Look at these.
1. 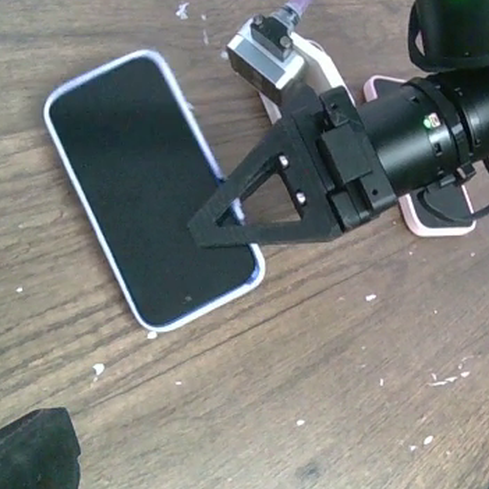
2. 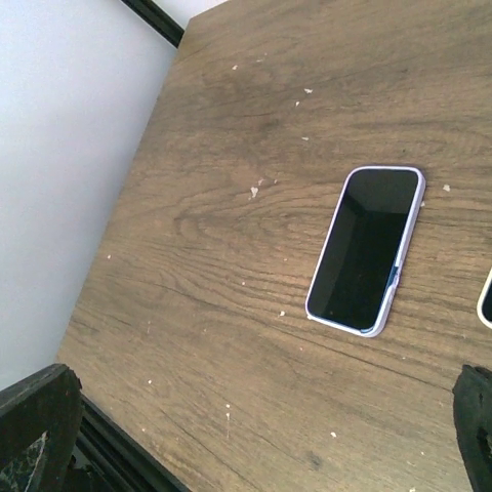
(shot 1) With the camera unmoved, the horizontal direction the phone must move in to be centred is right.
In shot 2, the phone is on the right.
